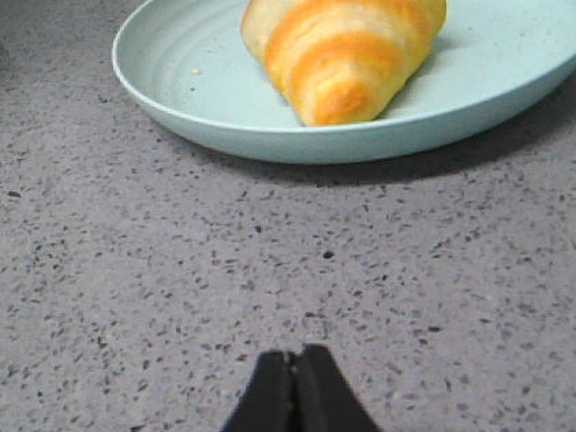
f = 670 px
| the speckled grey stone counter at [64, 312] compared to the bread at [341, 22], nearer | The speckled grey stone counter |
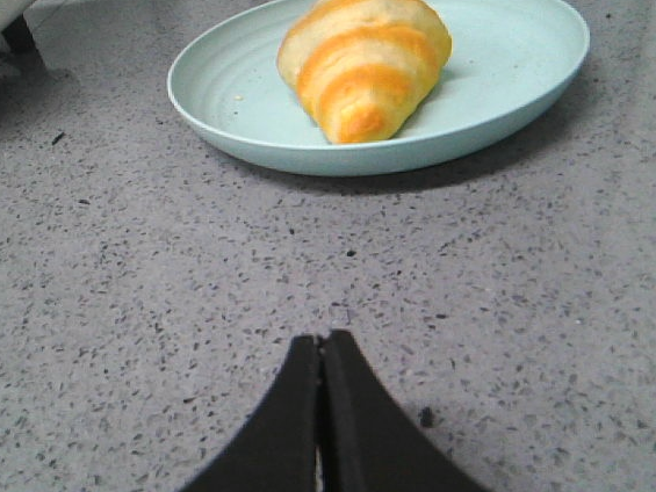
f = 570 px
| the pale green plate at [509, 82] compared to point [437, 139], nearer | Point [437, 139] |
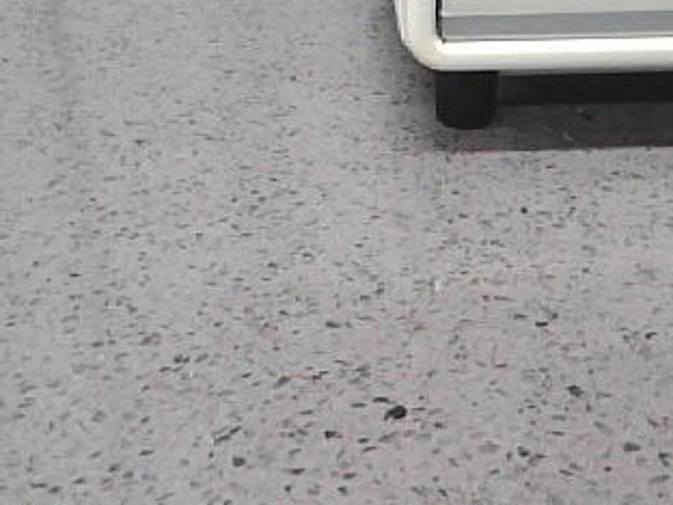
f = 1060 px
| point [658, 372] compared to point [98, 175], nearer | Point [658, 372] |
